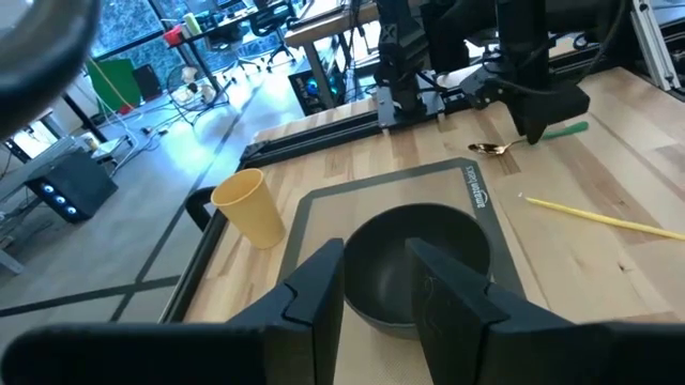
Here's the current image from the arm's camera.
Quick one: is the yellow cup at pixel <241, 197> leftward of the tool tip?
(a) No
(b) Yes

b

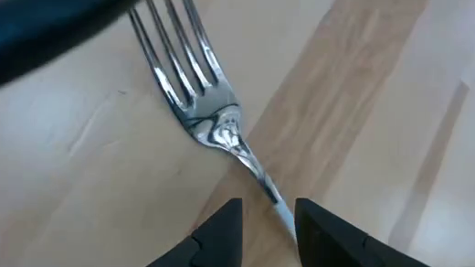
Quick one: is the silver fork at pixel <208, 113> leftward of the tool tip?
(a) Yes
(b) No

a

